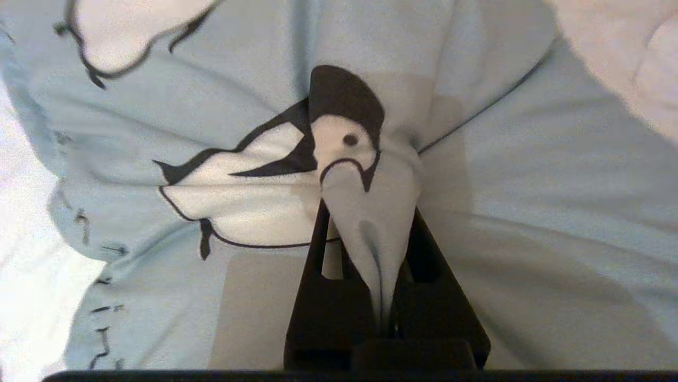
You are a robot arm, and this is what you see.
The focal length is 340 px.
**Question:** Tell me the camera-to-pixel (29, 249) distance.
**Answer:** The camera is 22.1 centimeters from pixel (29, 249).

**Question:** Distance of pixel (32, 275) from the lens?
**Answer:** About 21.7 centimeters from the camera.

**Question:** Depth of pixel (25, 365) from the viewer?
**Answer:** Pixel (25, 365) sits about 20.3 centimeters away.

